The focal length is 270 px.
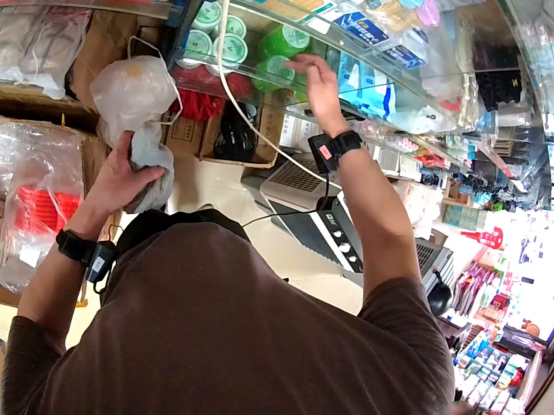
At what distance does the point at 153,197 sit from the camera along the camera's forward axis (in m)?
0.42

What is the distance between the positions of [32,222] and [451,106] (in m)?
0.84

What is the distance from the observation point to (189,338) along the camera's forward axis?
24.1 cm

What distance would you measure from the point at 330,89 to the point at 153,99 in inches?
14.42

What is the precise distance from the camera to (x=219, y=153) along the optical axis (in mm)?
1032

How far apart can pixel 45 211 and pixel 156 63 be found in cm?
40.6

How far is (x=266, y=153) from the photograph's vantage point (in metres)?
1.01

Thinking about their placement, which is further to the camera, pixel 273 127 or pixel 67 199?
pixel 273 127

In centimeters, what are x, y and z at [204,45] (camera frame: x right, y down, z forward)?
(-17.9, -41.7, 58.8)

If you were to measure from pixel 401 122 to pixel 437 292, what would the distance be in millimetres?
1133

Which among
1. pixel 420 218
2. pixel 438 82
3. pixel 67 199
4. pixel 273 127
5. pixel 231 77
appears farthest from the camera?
pixel 420 218

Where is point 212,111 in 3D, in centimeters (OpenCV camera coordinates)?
(-20.6, -31.3, 82.7)

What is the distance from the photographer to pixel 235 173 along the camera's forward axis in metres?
1.51

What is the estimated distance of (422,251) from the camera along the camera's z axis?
1.52 metres

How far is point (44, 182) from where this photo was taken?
390 mm

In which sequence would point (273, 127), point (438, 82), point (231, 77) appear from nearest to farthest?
point (438, 82) → point (231, 77) → point (273, 127)

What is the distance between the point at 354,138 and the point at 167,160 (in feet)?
1.08

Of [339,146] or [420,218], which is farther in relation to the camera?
[420,218]

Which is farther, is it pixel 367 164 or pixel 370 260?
pixel 367 164

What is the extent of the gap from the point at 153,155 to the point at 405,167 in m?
1.22

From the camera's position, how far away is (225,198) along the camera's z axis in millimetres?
1507

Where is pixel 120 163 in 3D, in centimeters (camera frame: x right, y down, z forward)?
(-23.7, -6.4, 35.8)

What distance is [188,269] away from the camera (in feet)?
1.17
